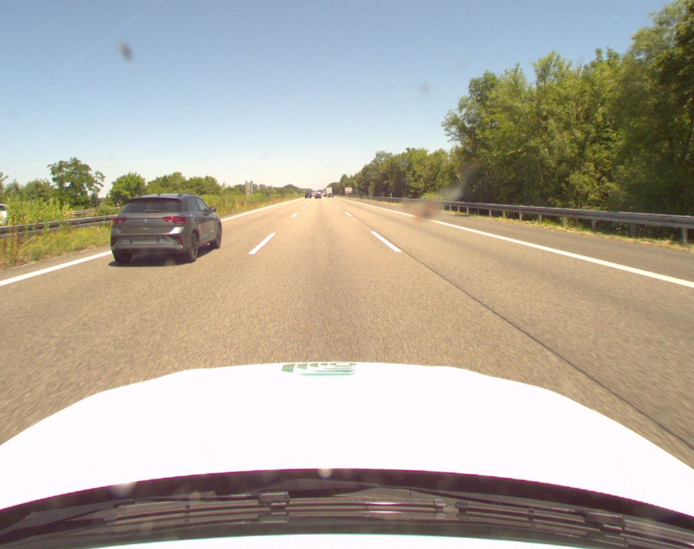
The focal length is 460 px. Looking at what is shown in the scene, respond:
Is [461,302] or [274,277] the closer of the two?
[461,302]

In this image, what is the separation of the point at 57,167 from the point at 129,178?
55.5 ft

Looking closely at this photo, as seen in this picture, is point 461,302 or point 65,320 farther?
point 461,302

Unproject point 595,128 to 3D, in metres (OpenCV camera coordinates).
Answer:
(12.37, -7.27, 23.23)

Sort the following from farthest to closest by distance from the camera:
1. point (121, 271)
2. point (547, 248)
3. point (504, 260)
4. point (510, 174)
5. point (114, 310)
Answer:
point (510, 174) → point (547, 248) → point (504, 260) → point (121, 271) → point (114, 310)

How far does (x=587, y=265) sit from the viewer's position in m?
9.86

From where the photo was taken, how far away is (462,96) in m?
34.3

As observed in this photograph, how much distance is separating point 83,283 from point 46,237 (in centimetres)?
579

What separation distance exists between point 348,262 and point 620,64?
48.7 ft

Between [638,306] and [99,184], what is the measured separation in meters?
67.3

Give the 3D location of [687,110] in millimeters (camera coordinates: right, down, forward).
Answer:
(11413, -5501, 15782)

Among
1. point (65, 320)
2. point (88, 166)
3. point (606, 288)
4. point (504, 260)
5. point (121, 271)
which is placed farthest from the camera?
point (88, 166)

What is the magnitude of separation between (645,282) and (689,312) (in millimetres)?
2025

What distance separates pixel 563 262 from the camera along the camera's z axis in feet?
33.8

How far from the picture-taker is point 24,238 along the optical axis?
11.4 metres

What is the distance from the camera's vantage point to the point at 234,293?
721cm

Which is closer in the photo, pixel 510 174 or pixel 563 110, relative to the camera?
pixel 563 110

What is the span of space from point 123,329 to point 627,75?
2042cm

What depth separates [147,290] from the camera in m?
7.31

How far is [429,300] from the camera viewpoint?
22.3ft

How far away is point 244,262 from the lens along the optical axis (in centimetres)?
1033

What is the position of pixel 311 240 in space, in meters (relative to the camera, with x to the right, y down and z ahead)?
(-1.23, -1.13, 15.15)

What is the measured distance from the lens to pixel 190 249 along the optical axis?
10022 mm
